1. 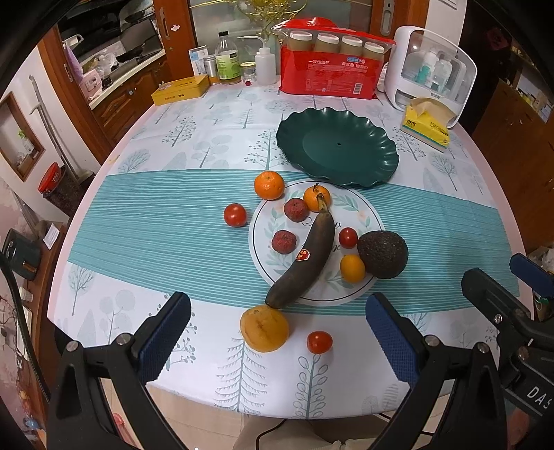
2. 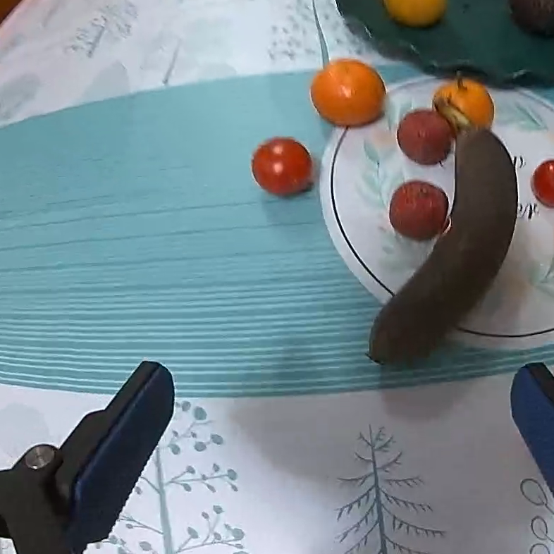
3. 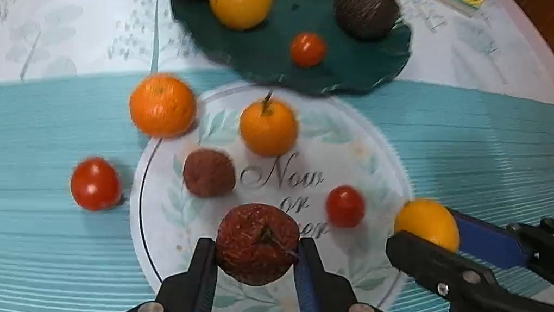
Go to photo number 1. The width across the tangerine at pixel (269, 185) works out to 1.8 in.
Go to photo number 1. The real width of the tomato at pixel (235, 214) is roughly 1.3 in.
